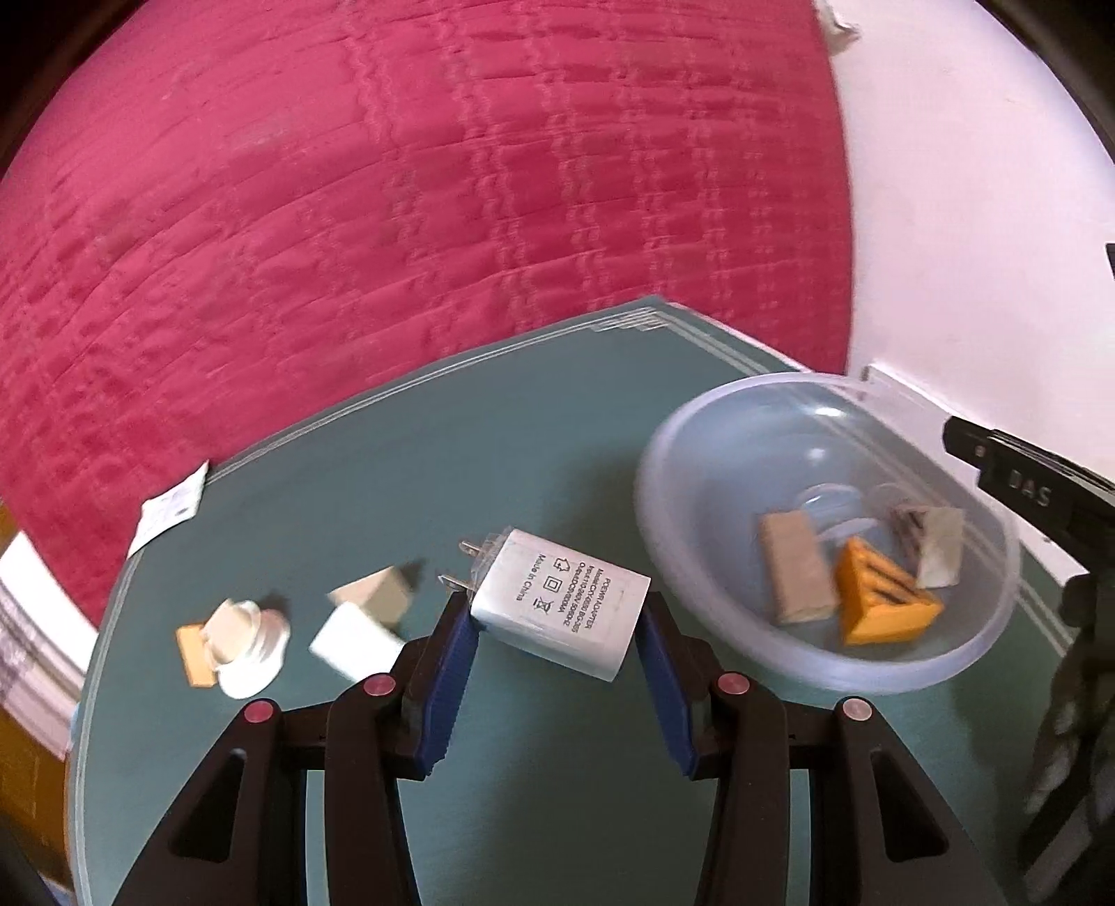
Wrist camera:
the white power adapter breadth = 3 centimeters
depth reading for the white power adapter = 11 centimeters
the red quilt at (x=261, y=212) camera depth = 31 centimeters
